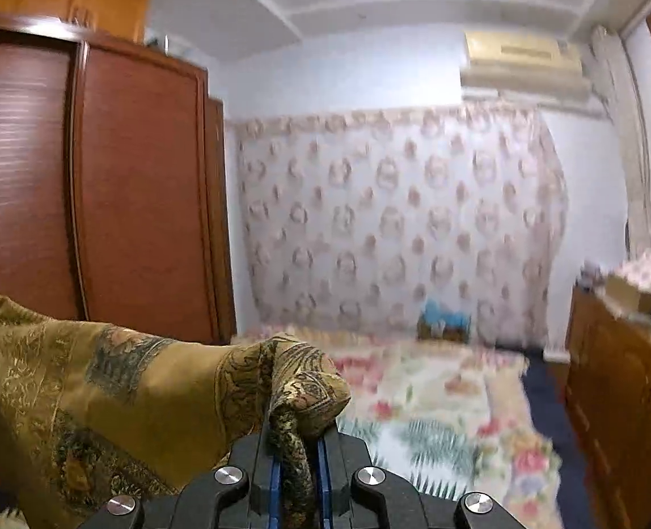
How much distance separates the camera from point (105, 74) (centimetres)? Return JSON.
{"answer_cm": 99.3}

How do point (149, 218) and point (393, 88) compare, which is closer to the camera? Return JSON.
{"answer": "point (149, 218)"}

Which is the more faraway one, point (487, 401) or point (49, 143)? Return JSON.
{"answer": "point (487, 401)"}

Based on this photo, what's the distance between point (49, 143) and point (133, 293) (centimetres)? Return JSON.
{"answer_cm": 67.3}

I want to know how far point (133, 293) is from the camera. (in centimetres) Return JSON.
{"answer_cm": 122.3}

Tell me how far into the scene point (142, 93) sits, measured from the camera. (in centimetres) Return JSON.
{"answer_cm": 119.8}

